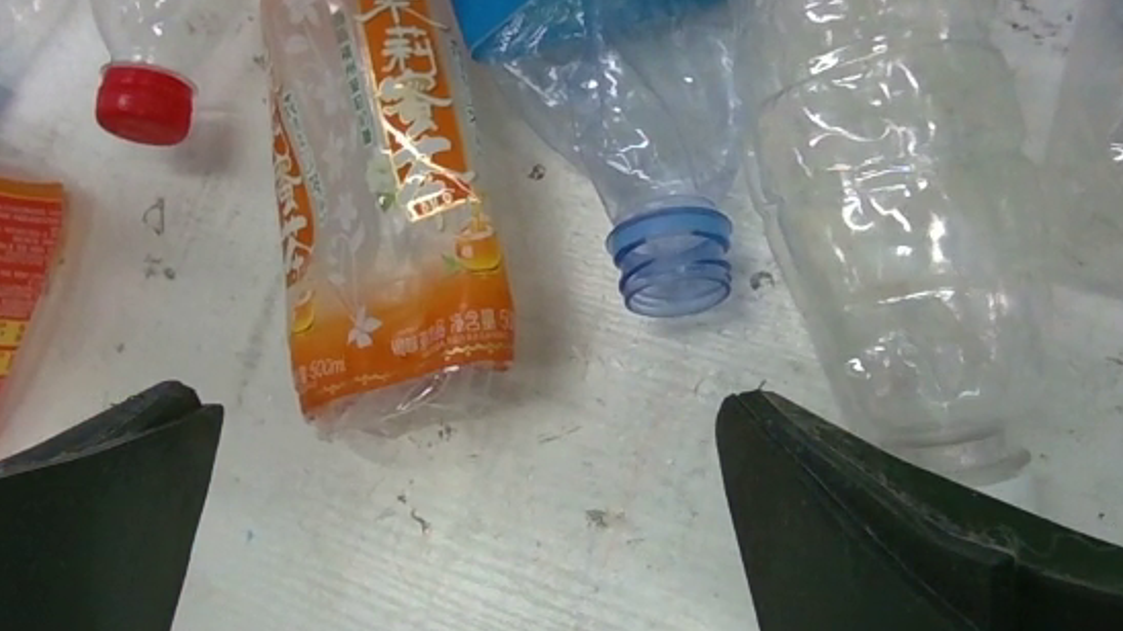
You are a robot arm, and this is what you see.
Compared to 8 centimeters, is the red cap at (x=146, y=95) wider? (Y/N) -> N
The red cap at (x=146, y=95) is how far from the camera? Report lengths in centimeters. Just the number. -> 30.2
